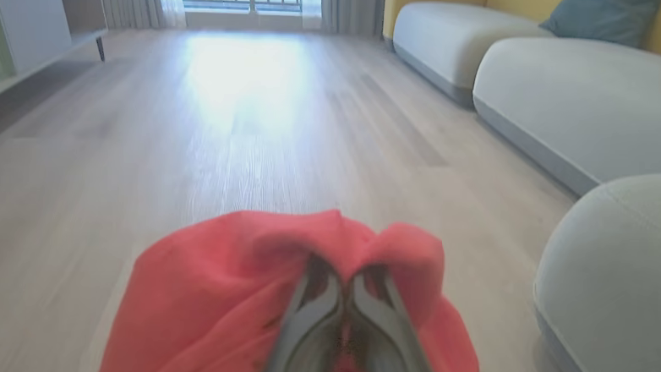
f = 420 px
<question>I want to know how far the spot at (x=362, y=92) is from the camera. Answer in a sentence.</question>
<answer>From the viewpoint of this photo, the spot at (x=362, y=92) is 203.8 centimeters away.</answer>
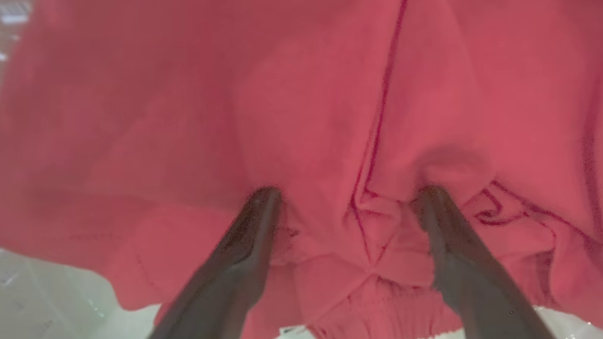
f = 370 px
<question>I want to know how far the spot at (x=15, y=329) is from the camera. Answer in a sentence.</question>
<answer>From the viewpoint of this photo, the spot at (x=15, y=329) is 14.6 centimeters away.</answer>
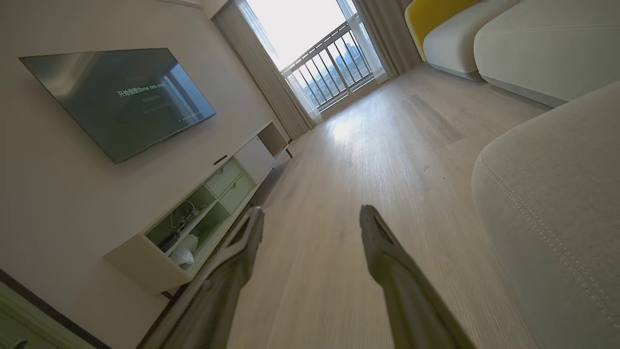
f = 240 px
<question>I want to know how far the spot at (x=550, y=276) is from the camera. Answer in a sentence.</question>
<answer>From the viewpoint of this photo, the spot at (x=550, y=276) is 22.7 centimeters away.</answer>
